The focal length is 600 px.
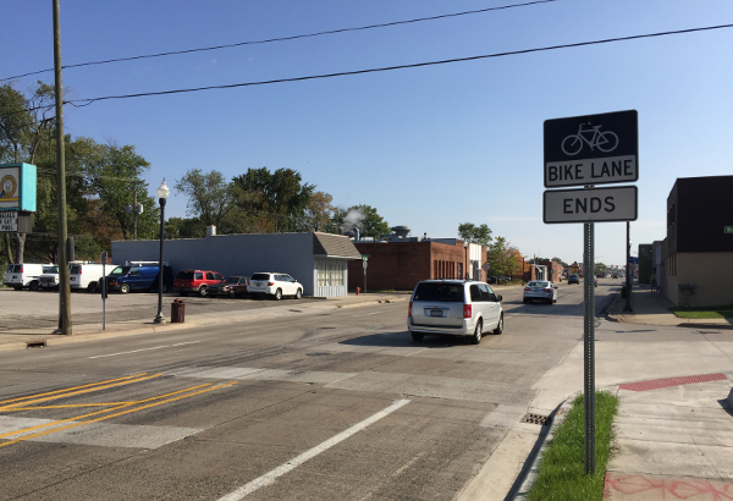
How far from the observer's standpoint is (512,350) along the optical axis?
15039 millimetres

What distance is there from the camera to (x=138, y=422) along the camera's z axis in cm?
737

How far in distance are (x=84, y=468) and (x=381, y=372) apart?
21.2 feet

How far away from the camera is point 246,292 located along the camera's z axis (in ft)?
127

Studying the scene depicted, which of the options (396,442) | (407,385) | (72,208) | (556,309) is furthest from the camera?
(72,208)

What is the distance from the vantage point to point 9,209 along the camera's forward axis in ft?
67.4

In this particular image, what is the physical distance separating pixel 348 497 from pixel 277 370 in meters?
6.52

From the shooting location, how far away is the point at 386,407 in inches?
331

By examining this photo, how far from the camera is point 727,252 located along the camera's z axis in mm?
31469

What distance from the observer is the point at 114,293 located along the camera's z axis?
128ft

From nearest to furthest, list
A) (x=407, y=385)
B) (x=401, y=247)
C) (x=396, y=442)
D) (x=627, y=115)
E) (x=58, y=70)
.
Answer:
(x=627, y=115), (x=396, y=442), (x=407, y=385), (x=58, y=70), (x=401, y=247)

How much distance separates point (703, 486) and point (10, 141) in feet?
183

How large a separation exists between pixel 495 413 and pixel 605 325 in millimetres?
16922

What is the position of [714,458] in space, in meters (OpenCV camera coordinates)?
(3.37, 2.02, 5.77)

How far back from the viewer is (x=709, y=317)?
2486 centimetres

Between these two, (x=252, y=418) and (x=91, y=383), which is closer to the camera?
(x=252, y=418)

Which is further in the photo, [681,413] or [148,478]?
[681,413]

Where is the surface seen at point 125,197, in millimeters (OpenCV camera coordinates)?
(-31340, -6903, 77312)

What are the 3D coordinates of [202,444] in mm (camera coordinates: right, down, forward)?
(-1784, 2102, 6461)

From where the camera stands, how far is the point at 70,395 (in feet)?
29.7

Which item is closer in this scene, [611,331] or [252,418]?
[252,418]

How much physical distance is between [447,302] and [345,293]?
3032 centimetres

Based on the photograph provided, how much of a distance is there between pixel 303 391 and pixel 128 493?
453 centimetres
